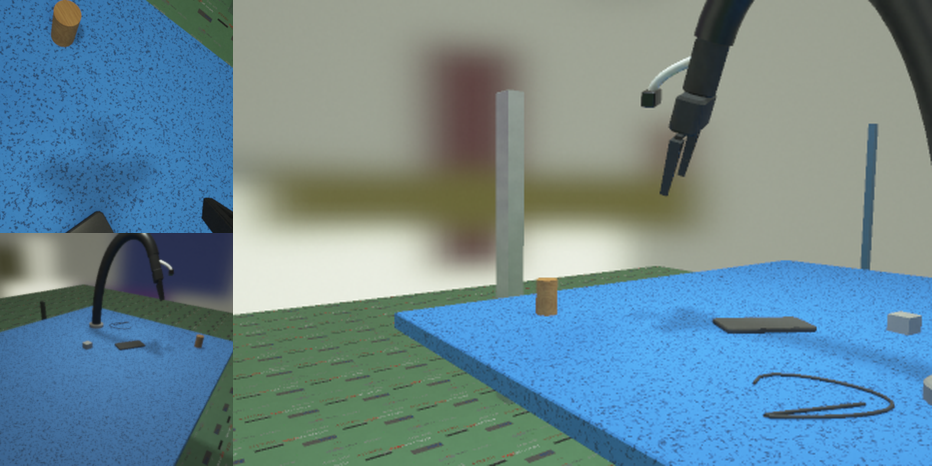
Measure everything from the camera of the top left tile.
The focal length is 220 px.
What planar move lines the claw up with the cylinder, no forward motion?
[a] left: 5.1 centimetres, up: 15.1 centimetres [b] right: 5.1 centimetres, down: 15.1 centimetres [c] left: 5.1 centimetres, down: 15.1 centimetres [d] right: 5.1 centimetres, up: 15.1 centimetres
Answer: a
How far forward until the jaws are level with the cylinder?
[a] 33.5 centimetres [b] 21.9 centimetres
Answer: b
